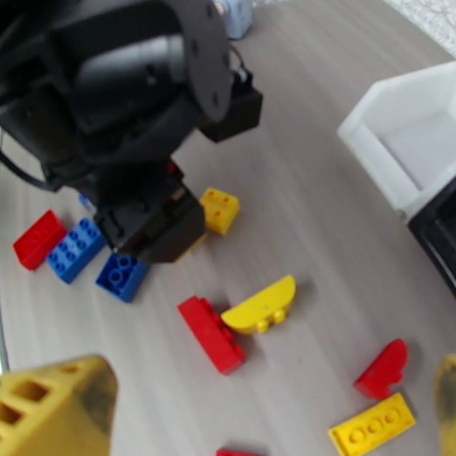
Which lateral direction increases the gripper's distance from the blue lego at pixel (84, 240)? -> right
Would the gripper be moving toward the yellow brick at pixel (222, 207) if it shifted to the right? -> no
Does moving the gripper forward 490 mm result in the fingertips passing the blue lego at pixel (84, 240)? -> yes
